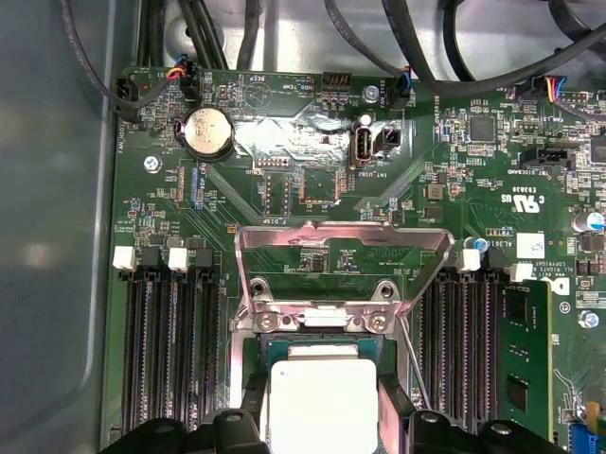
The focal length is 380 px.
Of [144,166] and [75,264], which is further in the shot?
[144,166]

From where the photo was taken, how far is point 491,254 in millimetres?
151

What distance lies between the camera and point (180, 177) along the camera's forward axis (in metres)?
0.163

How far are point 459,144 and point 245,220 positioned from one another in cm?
10.3

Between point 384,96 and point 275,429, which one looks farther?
point 384,96

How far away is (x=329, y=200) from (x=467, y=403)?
106 millimetres

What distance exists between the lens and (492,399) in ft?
0.523

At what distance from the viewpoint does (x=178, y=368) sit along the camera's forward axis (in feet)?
0.510

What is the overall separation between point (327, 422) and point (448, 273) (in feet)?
0.261

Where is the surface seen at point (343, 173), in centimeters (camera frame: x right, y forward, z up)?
(1.8, 16.7, 2.6)

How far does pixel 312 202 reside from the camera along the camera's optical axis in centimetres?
16.5

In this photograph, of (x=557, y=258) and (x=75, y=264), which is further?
(x=557, y=258)

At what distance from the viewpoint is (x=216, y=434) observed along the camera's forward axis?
9.2cm

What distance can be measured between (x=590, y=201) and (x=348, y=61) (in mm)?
132

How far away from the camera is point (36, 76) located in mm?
113

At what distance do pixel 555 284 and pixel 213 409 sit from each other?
161 millimetres

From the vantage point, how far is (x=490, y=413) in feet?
0.522

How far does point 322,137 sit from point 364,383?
4.13 inches

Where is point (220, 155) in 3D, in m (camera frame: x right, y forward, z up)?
(-0.035, 0.163, 0.033)

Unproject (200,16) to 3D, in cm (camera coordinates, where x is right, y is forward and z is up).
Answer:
(-4.8, 17.6, 10.2)

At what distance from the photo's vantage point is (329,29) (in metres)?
0.185
